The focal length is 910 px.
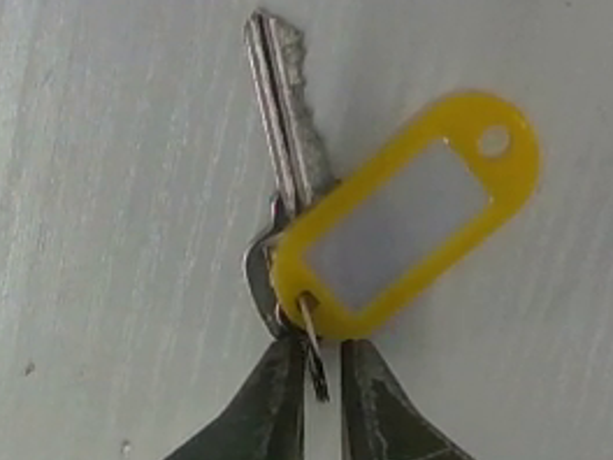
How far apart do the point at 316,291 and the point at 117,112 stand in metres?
0.042

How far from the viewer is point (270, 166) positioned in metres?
0.145

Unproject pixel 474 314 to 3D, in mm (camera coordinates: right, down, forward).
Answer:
(29, 14, 153)

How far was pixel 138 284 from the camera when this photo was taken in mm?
148

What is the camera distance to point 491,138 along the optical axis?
0.476ft

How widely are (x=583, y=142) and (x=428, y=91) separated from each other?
27mm

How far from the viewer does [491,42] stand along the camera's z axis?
0.142 meters

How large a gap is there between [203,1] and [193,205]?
1.24 inches

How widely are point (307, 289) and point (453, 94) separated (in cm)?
3.9

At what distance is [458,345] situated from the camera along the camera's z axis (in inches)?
6.07

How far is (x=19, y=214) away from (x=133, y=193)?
0.018 metres

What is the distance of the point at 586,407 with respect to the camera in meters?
0.159

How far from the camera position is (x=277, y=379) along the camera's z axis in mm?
121

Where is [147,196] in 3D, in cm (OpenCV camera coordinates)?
(-2.5, -0.5, 14.5)

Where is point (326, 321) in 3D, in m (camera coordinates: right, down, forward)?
(0.003, 0.015, 0.150)

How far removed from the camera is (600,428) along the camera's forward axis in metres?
0.160

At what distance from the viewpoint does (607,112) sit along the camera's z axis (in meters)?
0.146
